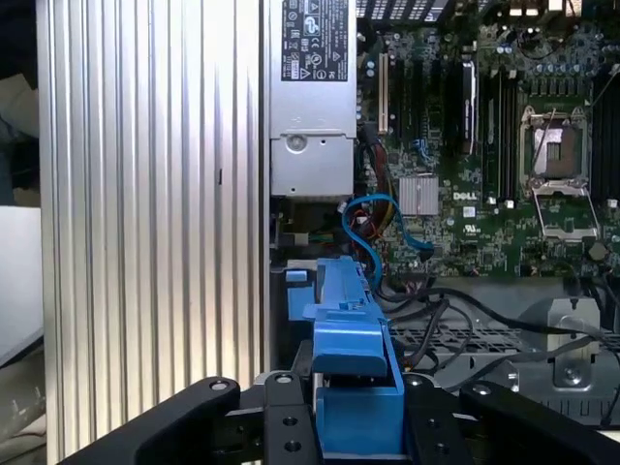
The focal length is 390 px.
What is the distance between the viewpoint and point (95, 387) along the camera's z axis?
45.9 centimetres

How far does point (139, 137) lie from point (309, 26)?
0.261 metres

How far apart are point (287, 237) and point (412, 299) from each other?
18.7cm

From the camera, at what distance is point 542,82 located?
43.0 cm

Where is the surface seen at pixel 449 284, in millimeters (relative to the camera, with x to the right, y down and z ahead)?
(164, 55, 450)

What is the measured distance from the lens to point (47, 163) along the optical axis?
0.451 m

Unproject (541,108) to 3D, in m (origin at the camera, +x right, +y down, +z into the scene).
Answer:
(0.263, -0.146, 0.432)

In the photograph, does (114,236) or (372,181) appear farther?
(114,236)

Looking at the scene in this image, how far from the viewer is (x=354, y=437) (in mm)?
106

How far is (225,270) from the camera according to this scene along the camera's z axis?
1.499 ft

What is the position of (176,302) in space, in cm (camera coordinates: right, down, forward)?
(-15.8, 7.8, 45.7)

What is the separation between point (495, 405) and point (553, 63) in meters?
0.466

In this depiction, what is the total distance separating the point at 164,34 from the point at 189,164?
0.511 ft

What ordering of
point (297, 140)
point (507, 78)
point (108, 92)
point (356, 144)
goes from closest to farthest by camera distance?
point (297, 140)
point (356, 144)
point (507, 78)
point (108, 92)

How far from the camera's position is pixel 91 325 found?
1.510ft

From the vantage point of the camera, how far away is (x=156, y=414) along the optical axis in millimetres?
96

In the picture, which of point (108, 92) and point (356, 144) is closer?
point (356, 144)

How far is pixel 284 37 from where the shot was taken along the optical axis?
287mm

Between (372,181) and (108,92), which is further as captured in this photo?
(108,92)

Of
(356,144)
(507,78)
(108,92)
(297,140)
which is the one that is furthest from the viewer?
(108,92)

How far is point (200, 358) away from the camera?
459mm

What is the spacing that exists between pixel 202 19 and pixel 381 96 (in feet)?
0.755

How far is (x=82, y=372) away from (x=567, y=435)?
1.675 feet
